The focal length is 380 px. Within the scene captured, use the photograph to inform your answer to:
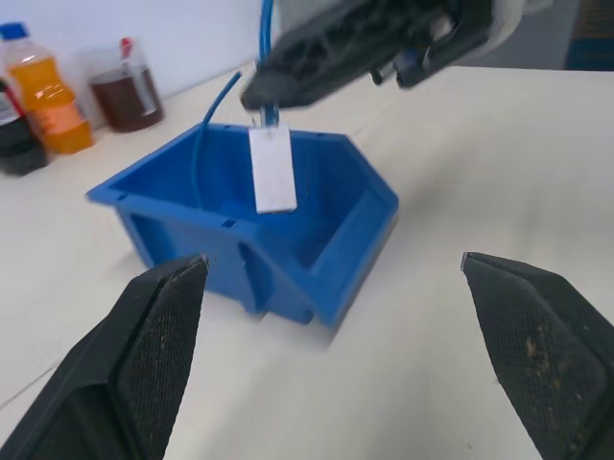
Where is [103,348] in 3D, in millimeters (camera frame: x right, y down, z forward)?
(-33, 19, 61)

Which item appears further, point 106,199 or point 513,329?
point 106,199

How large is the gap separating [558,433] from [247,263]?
0.571 ft

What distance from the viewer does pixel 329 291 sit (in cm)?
21.4

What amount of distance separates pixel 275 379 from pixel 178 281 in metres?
0.153

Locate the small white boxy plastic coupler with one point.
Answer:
(271, 168)

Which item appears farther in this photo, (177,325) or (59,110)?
(59,110)

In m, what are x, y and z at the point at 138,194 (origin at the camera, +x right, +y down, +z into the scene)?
(-0.122, -0.027, 0.274)

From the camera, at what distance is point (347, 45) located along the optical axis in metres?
0.135

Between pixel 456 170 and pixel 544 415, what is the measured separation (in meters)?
0.321

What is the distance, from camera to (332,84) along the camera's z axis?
0.144m

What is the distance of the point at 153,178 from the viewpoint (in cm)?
28.2

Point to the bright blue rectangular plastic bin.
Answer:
(174,220)

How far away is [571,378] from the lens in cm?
6.2

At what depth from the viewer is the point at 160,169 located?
28.6 centimetres

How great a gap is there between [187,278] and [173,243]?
0.180 metres

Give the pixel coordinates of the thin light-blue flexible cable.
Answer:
[266, 29]

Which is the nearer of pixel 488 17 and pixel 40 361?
pixel 488 17

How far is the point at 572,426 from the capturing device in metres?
0.062

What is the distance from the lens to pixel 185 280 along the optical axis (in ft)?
0.281
